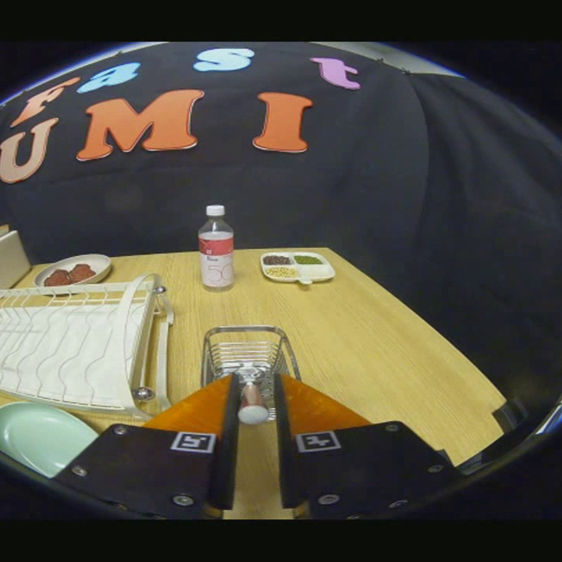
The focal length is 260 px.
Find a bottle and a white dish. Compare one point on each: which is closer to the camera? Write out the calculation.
Bottle: at (215, 236), depth ≈ 41.0 cm
White dish: at (316, 272), depth ≈ 52.1 cm
Depths: 41.0 < 52.1
Closer to the camera: bottle
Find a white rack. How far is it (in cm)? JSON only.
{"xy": [45, 342], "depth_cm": 30.1}
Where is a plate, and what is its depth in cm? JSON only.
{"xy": [63, 438], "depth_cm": 16.0}
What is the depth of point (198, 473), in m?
0.054
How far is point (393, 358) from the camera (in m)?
0.301
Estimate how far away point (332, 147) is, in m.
0.602
